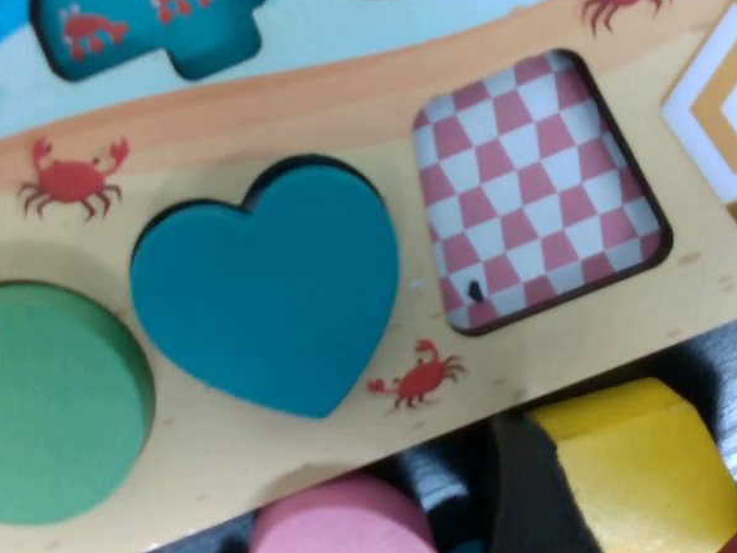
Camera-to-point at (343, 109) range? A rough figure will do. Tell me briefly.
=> I'd say 10 cm.
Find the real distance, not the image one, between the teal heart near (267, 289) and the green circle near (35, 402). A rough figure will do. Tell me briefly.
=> 4 cm
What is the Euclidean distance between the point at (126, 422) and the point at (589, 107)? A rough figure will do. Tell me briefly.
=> Approximately 8 cm.
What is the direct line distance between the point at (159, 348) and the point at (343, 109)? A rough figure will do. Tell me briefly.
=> Roughly 4 cm in a straight line.
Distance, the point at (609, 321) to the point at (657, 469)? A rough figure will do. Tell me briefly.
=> Looks like 2 cm.
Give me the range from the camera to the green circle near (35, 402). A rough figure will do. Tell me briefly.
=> Close to 10 cm.
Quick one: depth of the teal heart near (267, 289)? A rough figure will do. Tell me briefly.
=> Approximately 10 cm.
